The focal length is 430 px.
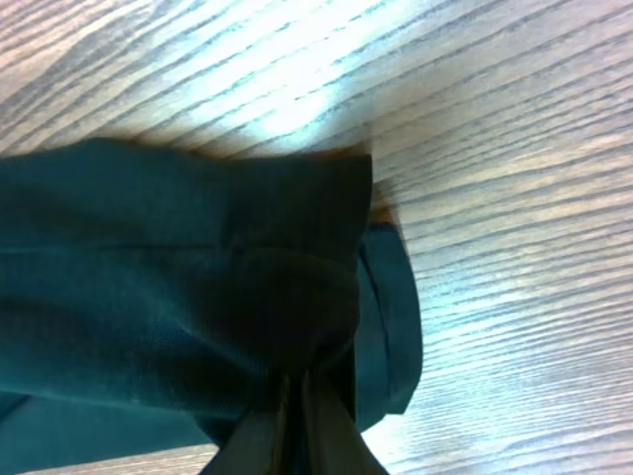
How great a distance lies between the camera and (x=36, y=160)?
211mm

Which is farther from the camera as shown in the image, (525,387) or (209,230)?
(525,387)

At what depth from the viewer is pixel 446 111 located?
0.191 meters

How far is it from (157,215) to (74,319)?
0.238 feet

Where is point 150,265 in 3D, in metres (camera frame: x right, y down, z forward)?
(-0.084, 0.014, 0.212)

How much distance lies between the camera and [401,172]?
20.3 centimetres

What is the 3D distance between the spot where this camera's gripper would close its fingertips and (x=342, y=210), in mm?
116

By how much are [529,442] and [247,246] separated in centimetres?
20.4

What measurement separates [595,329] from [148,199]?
0.236 metres

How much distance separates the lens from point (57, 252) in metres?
0.214

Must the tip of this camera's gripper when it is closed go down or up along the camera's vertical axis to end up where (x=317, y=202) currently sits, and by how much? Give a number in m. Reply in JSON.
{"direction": "up", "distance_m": 0.051}

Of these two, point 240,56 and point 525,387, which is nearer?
point 240,56

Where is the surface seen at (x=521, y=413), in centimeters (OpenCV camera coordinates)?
(11.7, 10.1, 25.0)

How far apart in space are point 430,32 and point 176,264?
157 mm

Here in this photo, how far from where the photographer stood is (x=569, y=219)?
0.205 meters

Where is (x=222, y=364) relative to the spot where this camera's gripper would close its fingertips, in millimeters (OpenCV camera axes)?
(-42, 29, 116)

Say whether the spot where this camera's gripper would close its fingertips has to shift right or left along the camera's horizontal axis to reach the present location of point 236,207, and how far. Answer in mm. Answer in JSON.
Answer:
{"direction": "left", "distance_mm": 34}

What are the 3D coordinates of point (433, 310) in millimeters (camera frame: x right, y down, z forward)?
(61, 39, 230)

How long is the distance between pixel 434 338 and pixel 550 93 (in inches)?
5.18

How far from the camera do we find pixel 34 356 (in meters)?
0.217

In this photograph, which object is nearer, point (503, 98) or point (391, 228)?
point (503, 98)

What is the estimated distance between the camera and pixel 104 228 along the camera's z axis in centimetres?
21.3

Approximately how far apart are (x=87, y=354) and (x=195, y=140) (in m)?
0.125

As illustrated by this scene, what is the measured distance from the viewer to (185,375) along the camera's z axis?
21.4cm

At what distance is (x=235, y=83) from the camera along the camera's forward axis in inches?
7.61
